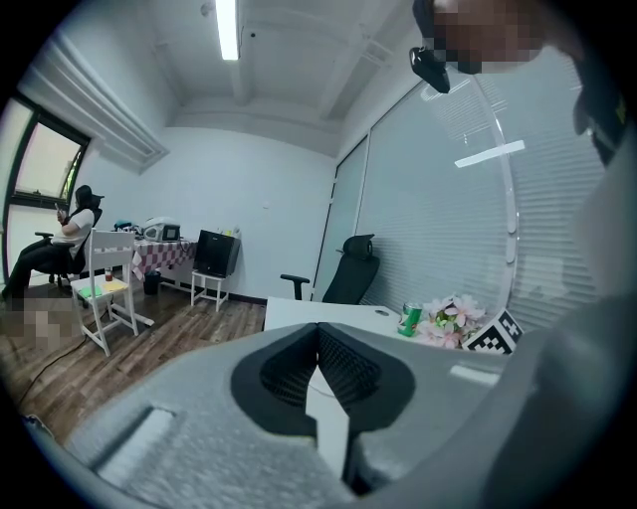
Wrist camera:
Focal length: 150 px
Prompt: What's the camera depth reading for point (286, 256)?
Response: Roughly 7.1 ft from the viewpoint.

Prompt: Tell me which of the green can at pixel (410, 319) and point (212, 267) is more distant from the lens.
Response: I'd go with point (212, 267).

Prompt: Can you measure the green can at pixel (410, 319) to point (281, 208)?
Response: 6.8 ft

